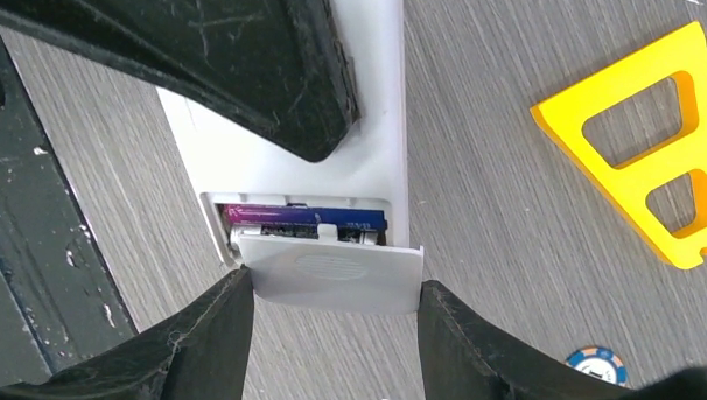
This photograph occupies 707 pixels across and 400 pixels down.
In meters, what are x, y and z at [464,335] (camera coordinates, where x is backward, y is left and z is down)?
(-0.095, -0.021, 0.026)

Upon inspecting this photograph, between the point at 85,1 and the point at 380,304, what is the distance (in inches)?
3.90

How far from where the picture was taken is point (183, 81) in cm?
9.2

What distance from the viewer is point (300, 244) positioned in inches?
5.06

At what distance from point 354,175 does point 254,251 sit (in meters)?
0.04

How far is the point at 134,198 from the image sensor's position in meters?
0.30

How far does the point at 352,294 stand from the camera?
0.14 metres

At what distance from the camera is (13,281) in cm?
30.9

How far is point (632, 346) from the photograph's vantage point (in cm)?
30.7

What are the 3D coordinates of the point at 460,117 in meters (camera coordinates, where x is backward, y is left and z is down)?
(-0.299, -0.062, -0.048)

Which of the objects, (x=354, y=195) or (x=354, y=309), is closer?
(x=354, y=195)

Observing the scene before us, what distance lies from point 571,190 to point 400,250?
0.21 m

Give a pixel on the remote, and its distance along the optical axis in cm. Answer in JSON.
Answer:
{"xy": [368, 88], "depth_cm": 10.1}

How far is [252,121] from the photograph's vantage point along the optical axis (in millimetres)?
97

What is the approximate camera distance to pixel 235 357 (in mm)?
113

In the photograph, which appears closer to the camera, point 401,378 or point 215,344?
point 215,344

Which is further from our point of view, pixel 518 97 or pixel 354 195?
pixel 518 97

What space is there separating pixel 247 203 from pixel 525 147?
0.22 m
